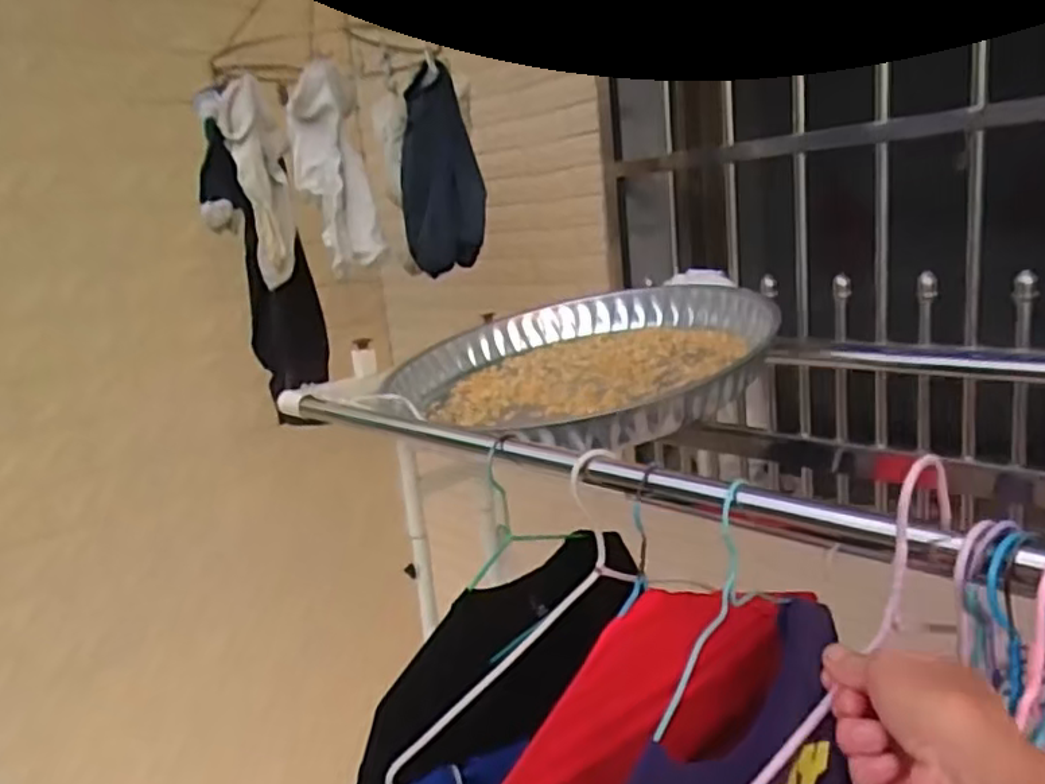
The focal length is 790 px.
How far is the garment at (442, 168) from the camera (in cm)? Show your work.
Endpoints: (435, 57), (448, 273)
Real size ≈ 30.5 cm
Size in pixels = √((448 - 435)² + (273 - 57)²) = 216 px
Distance from the camera = focal length × real size / size in pixels = 790 × 30.5 / 216 = 111.6 cm
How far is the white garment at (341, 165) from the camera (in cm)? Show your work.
Endpoints: (307, 63), (351, 267)
Real size ≈ 27.7 cm
Size in pixels = √((351 - 307)² + (267 - 63)²) = 209 px
Distance from the camera = focal length × real size / size in pixels = 790 × 27.7 / 209 = 104.7 cm
